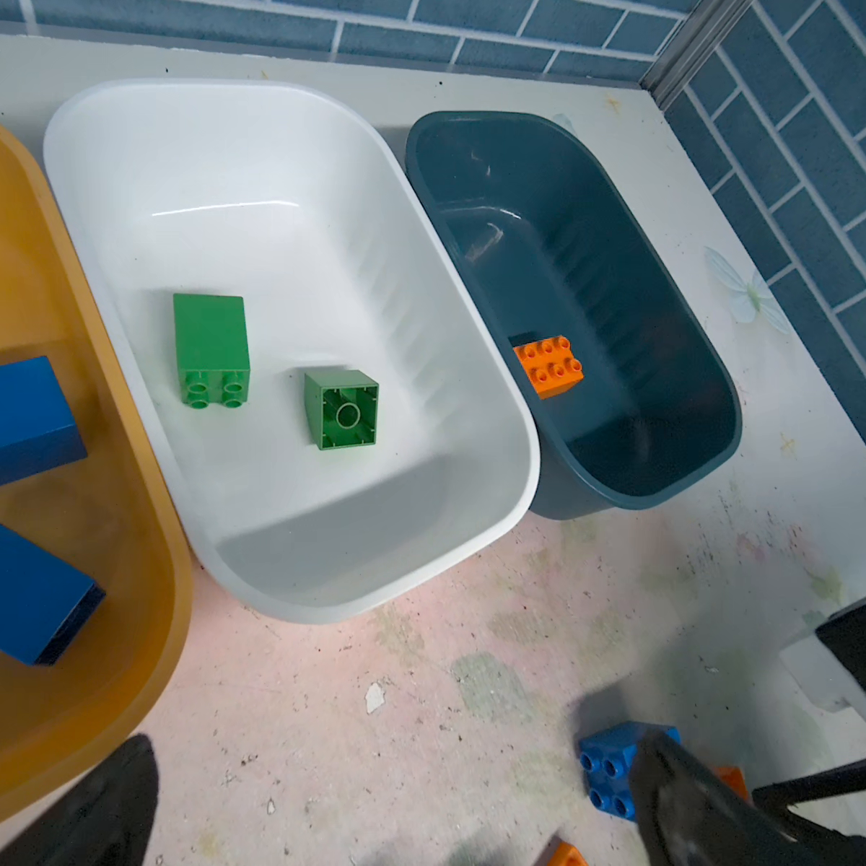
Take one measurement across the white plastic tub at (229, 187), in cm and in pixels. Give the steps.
Real size ≈ 24.4 cm
Opposite edges: (188, 81), (408, 589)
Size in the image = sqrt((408 - 188)^2 + (589 - 81)^2) = 554 px
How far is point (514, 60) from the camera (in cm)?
48.7
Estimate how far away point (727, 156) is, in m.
0.557
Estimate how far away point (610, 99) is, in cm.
50.7
